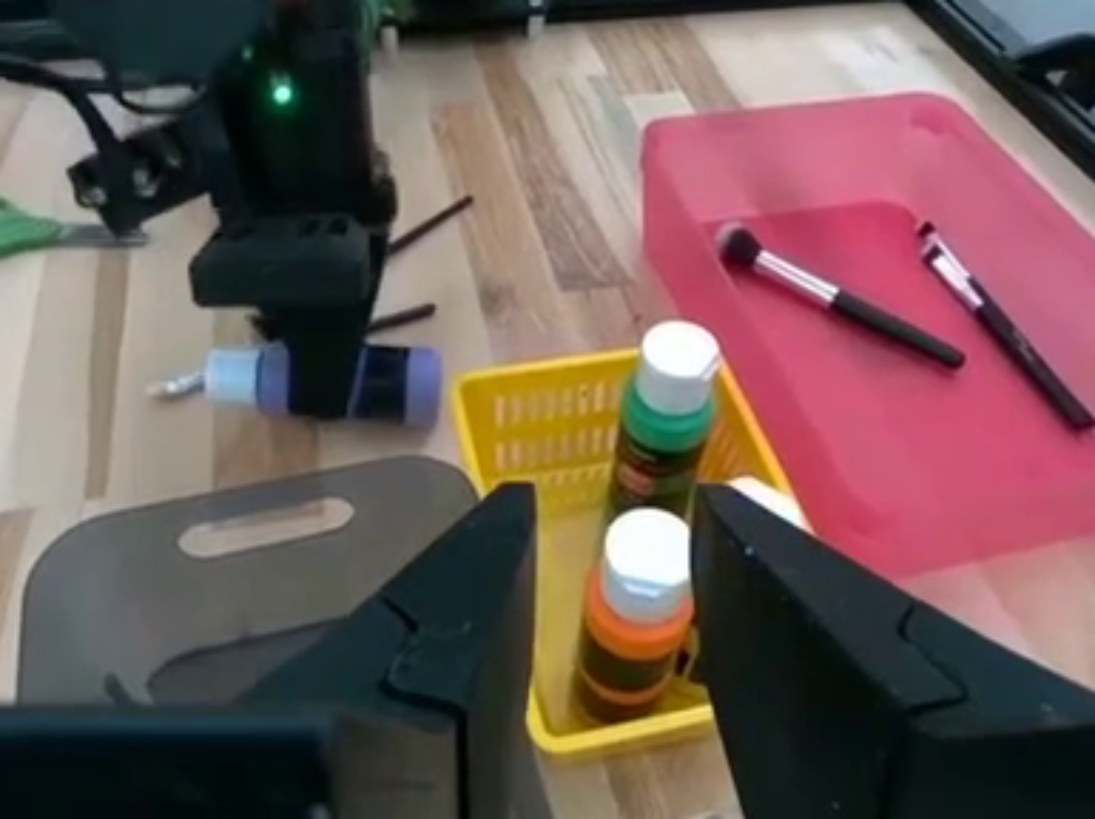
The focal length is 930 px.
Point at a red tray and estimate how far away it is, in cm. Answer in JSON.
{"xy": [942, 473], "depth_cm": 41.9}
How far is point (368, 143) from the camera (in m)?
0.35
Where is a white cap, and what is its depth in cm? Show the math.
Position in the image: (647, 573)
Edges: (645, 507), (645, 624)
Apparent size = 624 − 507 = 117 px
Actual size ≈ 3.3 cm
Depth = focal length × actual size ÷ apparent size = 930 × 3.3 ÷ 117 = 26.2 cm
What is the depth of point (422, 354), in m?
0.41
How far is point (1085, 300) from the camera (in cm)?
44.0
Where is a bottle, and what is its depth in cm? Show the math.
Position in the image: (664, 425)
Edges: (620, 414), (710, 428)
Apparent size = √((710 − 620)² + (428 − 414)²) = 91 px
Actual size ≈ 3.3 cm
Depth = focal length × actual size ÷ apparent size = 930 × 3.3 ÷ 91 = 33.7 cm
